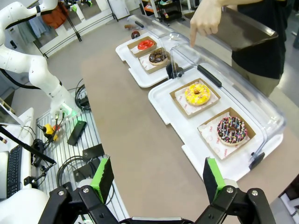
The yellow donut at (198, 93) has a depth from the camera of 0.618 metres.
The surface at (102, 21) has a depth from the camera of 3.777 metres.
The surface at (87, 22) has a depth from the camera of 3.606 metres.
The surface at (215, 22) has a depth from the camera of 0.383 metres.
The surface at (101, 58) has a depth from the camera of 1.003 metres.
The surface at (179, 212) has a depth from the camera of 0.413 metres.
